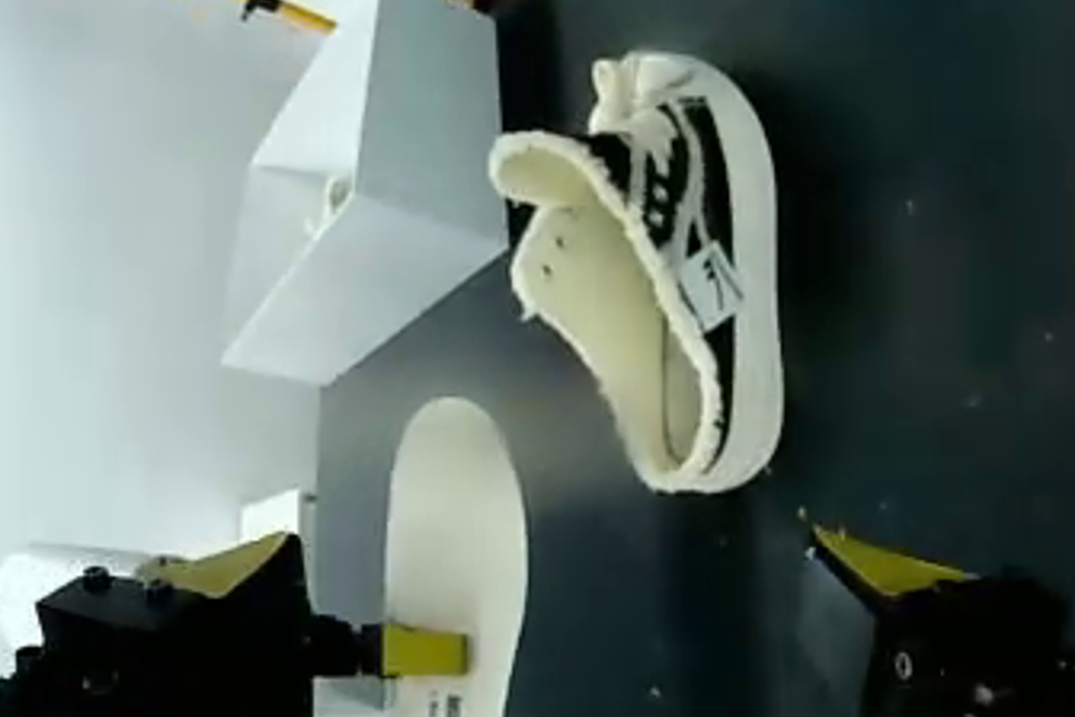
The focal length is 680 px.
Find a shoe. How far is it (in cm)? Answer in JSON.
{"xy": [686, 292], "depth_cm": 30.6}
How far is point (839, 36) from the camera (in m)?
0.342
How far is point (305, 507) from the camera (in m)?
1.168
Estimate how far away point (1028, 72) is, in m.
0.250
